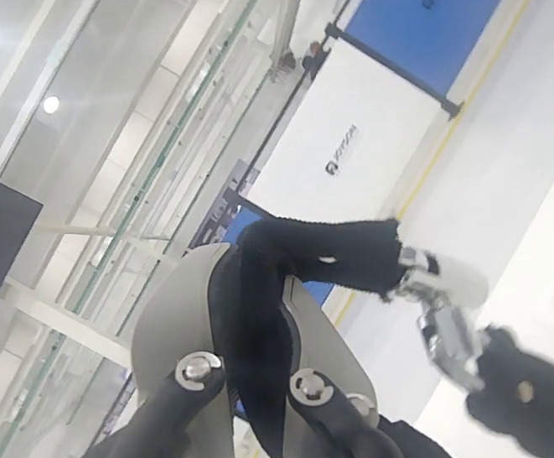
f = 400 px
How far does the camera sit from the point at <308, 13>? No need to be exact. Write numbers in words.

five hundred sixty-six centimetres

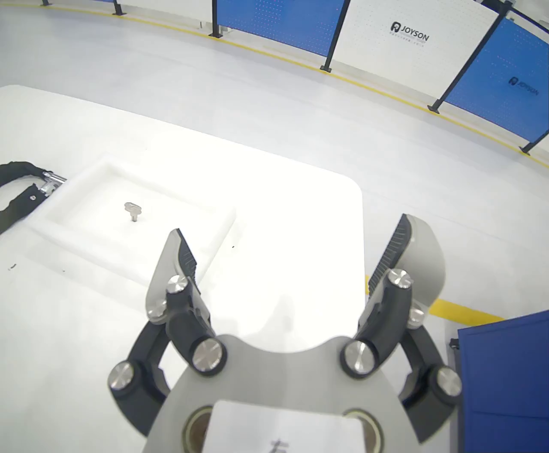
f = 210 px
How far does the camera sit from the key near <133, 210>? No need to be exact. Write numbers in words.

thirty-two centimetres

